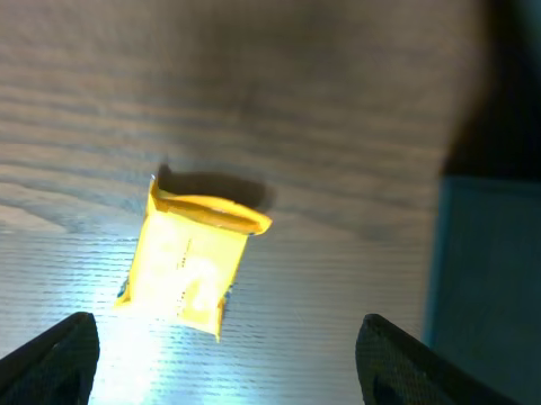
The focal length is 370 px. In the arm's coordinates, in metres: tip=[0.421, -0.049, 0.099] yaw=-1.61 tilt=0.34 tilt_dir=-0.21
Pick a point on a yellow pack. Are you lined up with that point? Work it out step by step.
Yellow pack: at (197, 226)
Going straight down, the gripper lands at: (212, 252)
Gap right in the image ~ -0.008 m
Gap up in the image ~ 0.013 m
Image right, in the arm's axes = (cos(yaw), sin(yaw)) = (cos(-1.61), sin(-1.61)) = (-0.039, -0.999)
Image up, in the arm's axes = (-sin(yaw), cos(yaw)) = (0.999, -0.039)
Move = gap right * image right + gap up * image up = -0.008 * (-0.039, -0.999) + 0.013 * (0.999, -0.039) = (0.013, 0.007) m
Target = tip + move = (0.421, -0.049) + (0.013, 0.007) = (0.434, -0.042) m
Length of the move = sqrt(0.013**2 + 0.007**2) = 0.015 m
Lined up (within 0.02 m)? 0.015 < 0.02, so yes
